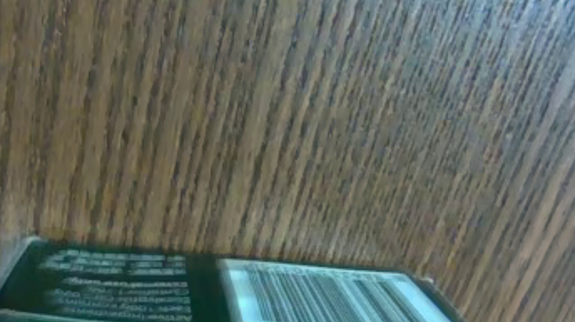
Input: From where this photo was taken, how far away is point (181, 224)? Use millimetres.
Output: 87 mm
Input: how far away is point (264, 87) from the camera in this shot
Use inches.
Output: 3.3 in
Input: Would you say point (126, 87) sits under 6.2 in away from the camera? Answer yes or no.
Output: yes
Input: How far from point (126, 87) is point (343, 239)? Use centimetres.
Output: 4.4 cm
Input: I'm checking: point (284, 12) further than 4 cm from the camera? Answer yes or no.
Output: yes
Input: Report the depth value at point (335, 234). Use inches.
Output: 3.7 in
